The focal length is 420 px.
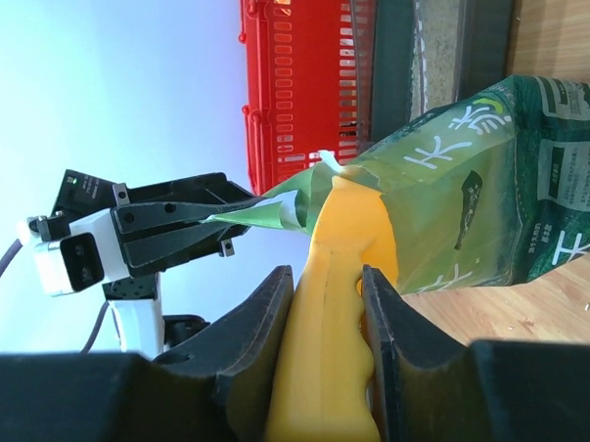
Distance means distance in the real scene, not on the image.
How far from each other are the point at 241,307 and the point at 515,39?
43.6cm

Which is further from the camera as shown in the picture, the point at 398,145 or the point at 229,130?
the point at 229,130

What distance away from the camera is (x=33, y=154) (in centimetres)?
89.9

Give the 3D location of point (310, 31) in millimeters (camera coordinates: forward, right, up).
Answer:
(611, 24, 276)

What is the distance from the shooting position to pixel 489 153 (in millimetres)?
224

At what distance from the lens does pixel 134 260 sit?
1.146 feet

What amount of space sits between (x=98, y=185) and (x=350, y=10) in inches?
16.77

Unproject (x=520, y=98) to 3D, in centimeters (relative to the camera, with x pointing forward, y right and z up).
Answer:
(23.9, 13.4, 7.3)

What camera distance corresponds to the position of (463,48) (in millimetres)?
392

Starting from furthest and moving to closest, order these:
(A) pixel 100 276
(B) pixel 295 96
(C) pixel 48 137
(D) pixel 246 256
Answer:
(D) pixel 246 256, (C) pixel 48 137, (B) pixel 295 96, (A) pixel 100 276

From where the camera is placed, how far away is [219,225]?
0.339 m

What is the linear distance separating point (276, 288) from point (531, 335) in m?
0.394

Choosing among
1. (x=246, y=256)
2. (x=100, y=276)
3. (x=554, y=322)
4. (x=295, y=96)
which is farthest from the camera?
(x=246, y=256)

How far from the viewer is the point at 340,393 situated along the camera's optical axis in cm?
8.1

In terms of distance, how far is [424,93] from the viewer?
0.418 meters

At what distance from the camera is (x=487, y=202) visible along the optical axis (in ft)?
0.750

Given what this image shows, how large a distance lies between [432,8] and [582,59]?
0.140 metres

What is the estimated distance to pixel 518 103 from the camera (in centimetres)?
23.7

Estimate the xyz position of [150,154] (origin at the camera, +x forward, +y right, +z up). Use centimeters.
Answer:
(93.8, -31.3, 14.4)

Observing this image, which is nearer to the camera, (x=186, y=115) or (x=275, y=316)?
(x=275, y=316)

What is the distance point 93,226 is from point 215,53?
65.7 centimetres

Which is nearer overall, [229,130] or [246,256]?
[229,130]

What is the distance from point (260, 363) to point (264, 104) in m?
0.579
